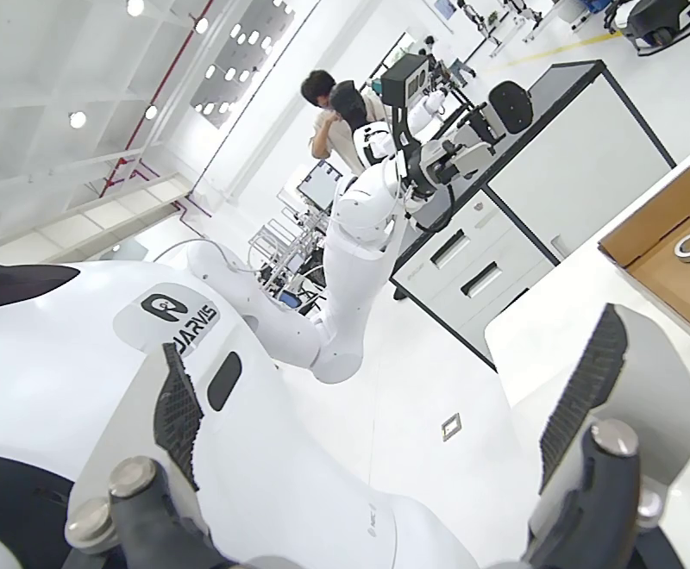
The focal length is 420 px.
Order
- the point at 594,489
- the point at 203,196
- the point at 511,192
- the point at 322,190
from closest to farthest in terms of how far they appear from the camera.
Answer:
the point at 594,489 → the point at 511,192 → the point at 322,190 → the point at 203,196

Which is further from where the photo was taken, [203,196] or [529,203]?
[203,196]

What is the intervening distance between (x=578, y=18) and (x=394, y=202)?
461.7 cm

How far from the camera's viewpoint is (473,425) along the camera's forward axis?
1847mm

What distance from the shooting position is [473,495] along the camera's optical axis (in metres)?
1.540

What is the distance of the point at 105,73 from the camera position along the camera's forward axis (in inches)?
191.25

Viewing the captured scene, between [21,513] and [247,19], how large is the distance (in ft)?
20.293

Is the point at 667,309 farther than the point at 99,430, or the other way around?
the point at 667,309

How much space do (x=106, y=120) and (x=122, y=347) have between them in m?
5.780

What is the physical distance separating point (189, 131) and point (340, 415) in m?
4.612

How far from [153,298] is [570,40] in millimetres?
4818

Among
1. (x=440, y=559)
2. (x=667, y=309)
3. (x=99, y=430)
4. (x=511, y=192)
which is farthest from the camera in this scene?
(x=511, y=192)

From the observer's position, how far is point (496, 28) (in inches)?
174.08

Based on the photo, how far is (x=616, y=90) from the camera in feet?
2.975

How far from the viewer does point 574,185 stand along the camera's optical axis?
102.3cm

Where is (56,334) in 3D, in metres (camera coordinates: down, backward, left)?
(0.037, -0.306, 0.202)

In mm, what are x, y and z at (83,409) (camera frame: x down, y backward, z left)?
(81, -274, 168)

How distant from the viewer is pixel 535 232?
43.24 inches

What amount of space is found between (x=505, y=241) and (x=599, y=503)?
3.740 feet

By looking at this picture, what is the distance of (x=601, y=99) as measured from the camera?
3.022 ft

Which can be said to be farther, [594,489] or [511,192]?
[511,192]

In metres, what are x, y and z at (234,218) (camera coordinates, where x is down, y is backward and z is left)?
(-0.880, -6.153, 1.605)

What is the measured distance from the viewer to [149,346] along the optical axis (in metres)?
0.315
